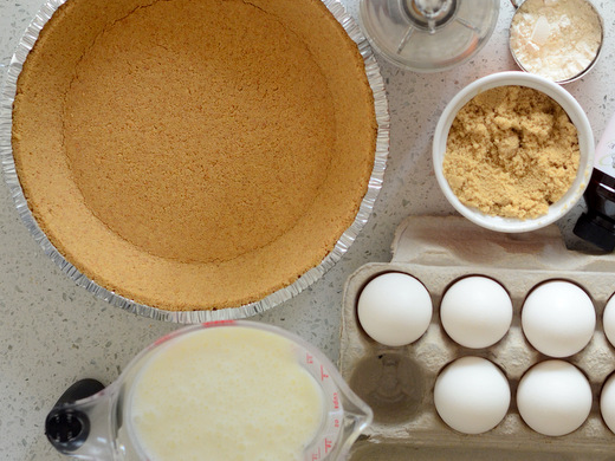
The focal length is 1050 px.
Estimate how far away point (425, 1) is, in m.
0.607
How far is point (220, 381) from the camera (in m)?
0.584
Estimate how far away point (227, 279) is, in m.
0.636
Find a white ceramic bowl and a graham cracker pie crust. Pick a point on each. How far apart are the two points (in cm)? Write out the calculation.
White ceramic bowl: pixel (570, 112), depth ~ 61.8 cm
Graham cracker pie crust: pixel (193, 131), depth ~ 63.8 cm
Difference in the image plane ~ 22.6 cm
Depth difference = 63.8 - 61.8 = 2.0 cm
Distance = sqrt(difference in the image plane**2 + depth difference**2) = sqrt(22.6**2 + 2.0**2) = 22.7 cm
